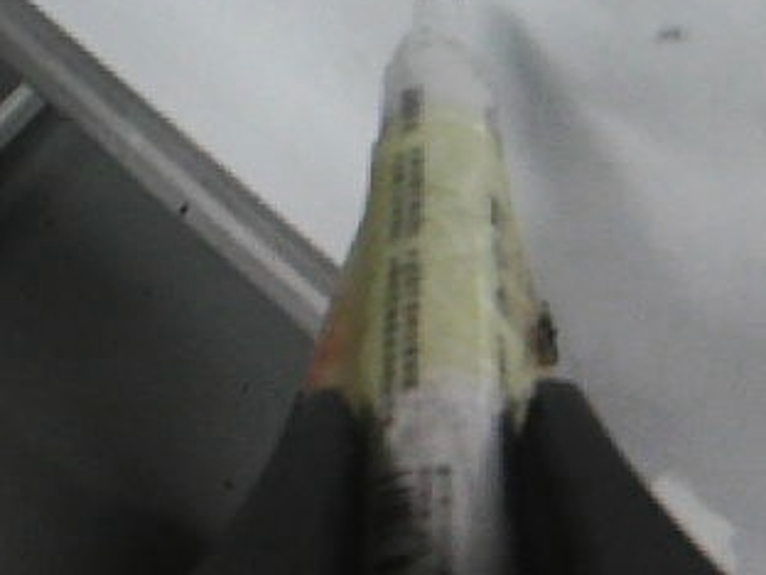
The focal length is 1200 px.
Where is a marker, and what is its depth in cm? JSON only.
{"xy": [428, 340], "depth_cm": 11.8}
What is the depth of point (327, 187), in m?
0.253
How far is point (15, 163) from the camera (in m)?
1.242
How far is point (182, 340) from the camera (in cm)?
115.4
